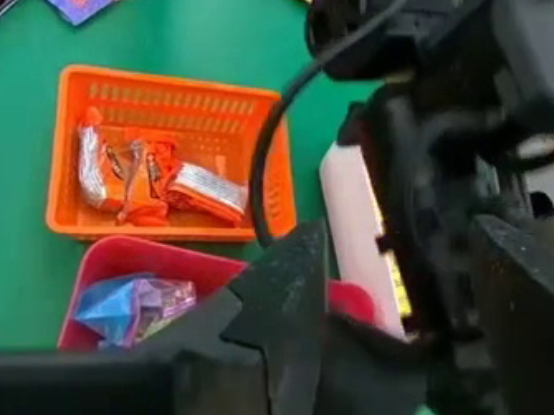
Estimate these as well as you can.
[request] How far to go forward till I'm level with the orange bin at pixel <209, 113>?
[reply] Approx. 11.7 in.
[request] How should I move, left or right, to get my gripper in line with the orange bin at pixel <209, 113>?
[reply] From what I can see, left.
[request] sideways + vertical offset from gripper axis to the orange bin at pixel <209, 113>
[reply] Move the gripper 4.5 in to the left and 2.2 in down.
